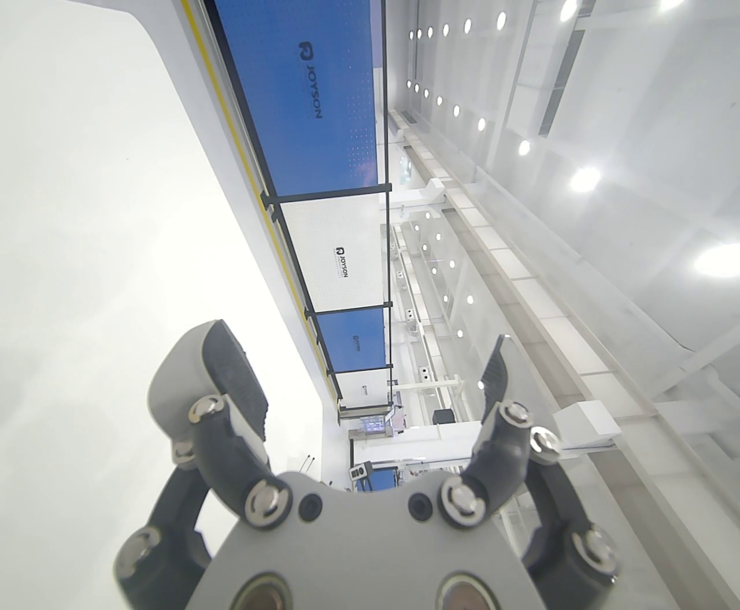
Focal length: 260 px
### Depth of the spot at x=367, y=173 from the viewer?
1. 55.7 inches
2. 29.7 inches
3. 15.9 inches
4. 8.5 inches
1. 55.7 inches

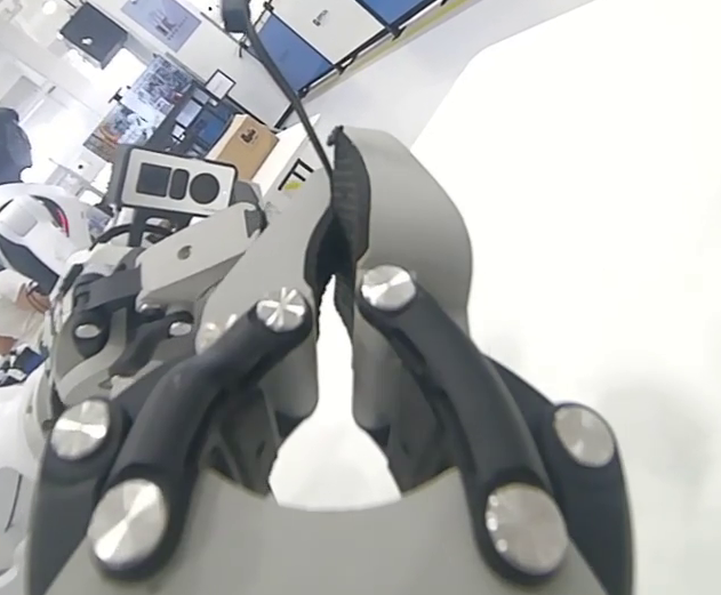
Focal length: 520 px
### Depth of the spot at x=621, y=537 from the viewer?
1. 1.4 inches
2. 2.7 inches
2. 2.7 inches

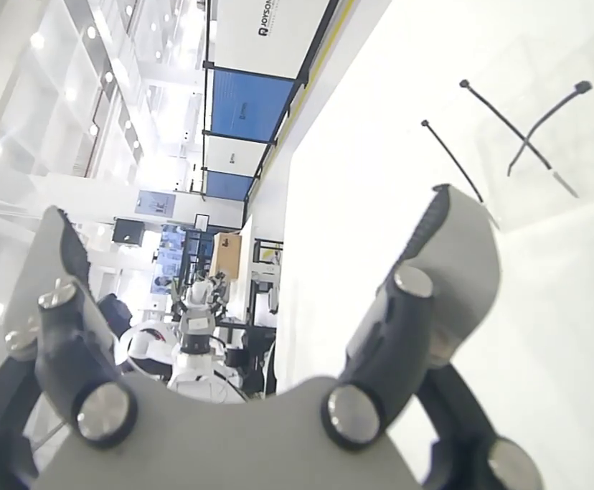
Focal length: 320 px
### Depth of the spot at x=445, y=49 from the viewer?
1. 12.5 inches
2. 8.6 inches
1. 12.5 inches

